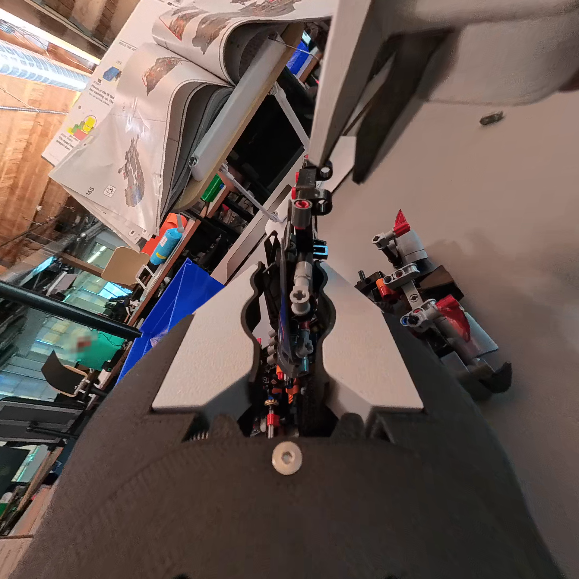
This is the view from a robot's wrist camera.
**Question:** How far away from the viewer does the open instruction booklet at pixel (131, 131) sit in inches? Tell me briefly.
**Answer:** 13.1 inches or so.

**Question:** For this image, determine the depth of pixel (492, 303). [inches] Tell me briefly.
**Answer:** Roughly 5.7 inches.

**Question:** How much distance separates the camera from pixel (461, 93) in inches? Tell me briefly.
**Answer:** 3.7 inches or so.

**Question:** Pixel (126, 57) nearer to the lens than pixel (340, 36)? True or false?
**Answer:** false

